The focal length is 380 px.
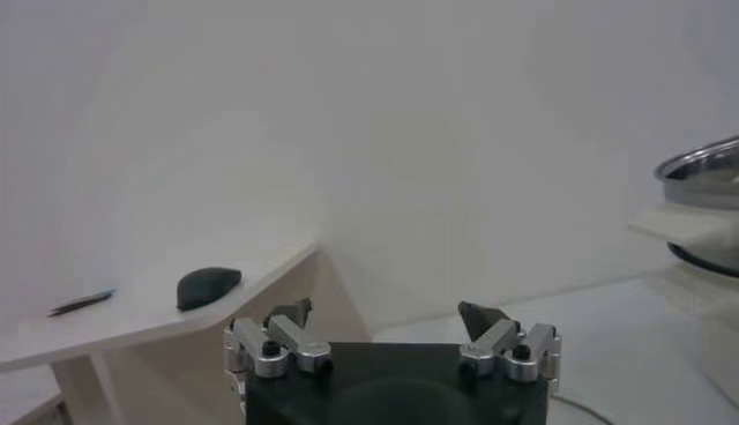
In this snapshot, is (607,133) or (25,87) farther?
(25,87)

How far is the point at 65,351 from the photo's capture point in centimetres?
47.5

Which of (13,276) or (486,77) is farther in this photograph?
(13,276)

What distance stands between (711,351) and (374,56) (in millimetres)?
586

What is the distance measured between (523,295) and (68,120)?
97.2 centimetres

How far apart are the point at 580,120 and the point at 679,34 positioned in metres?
0.178

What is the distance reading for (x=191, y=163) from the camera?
759 millimetres

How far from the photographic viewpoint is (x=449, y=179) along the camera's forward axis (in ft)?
2.189

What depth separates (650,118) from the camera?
59.5 cm

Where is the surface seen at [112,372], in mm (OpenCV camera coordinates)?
(-629, 375, 924)

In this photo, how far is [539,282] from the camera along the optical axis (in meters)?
0.669

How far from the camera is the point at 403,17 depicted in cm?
62.9

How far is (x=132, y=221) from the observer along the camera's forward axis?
81.4cm

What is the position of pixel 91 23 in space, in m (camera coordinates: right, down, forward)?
(-0.538, -0.377, 0.730)

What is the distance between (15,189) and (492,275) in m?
1.044

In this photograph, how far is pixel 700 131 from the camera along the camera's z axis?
0.587m

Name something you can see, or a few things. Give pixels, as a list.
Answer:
- pen [81, 304]

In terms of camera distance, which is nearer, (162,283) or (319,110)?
(319,110)
